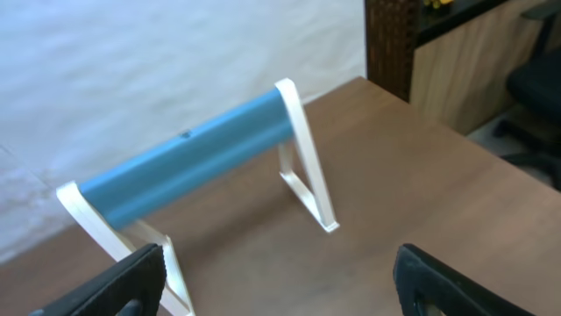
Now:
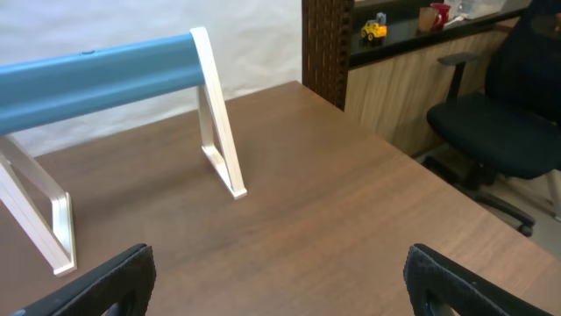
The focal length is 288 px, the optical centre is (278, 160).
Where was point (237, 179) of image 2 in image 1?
[328, 213]
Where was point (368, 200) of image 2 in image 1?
[473, 226]
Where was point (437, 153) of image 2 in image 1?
[513, 115]
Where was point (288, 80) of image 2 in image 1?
[352, 77]
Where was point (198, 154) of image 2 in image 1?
[278, 181]
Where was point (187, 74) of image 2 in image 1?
[277, 130]
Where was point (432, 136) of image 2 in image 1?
[507, 100]
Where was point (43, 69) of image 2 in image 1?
[150, 161]
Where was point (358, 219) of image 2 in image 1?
[466, 250]
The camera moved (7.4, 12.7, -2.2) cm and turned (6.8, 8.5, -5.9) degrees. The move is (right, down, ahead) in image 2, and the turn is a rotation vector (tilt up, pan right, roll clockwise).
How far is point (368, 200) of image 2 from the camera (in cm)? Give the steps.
In image 1: (473, 226)
Lens distortion: small
With the camera's turn undone = (473, 226) rotated by (-6.8, -8.5, 5.9) degrees = (413, 273)
Shift in y = 273 - 200 = 73 px
Pixels from centre = 273 - 160 = 113 px
Depth = (focal length · move down - pixels from centre · move ahead) / shift = (288 · 12.7 - 113 · (-2.2)) / 73 = (3657.6 - (-248.6)) / 73 = 3906.2 / 73 = 53.5 cm
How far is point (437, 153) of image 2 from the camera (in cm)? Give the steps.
In image 1: (513, 115)
Lens distortion: small
With the camera's turn undone = (513, 115) rotated by (-6.8, -8.5, 5.9) degrees = (449, 172)
Shift in y = 172 - 153 = 19 px
Pixels from centre = 172 - 160 = 12 px
Depth = (focal length · move down - pixels from centre · move ahead) / shift = (288 · 12.7 - 12 · (-2.2)) / 19 = (3657.6 - (-26.4)) / 19 = 3684 / 19 = 193.9 cm
